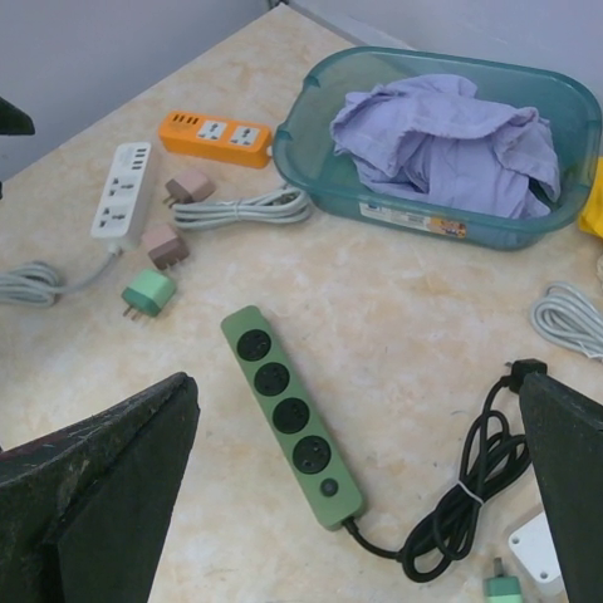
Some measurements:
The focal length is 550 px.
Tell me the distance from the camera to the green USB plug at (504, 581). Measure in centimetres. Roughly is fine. 44 centimetres.
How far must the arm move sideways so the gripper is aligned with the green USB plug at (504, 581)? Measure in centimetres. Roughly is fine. Right 11 centimetres.
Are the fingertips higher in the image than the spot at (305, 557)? Yes.
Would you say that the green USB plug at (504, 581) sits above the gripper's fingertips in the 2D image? No.
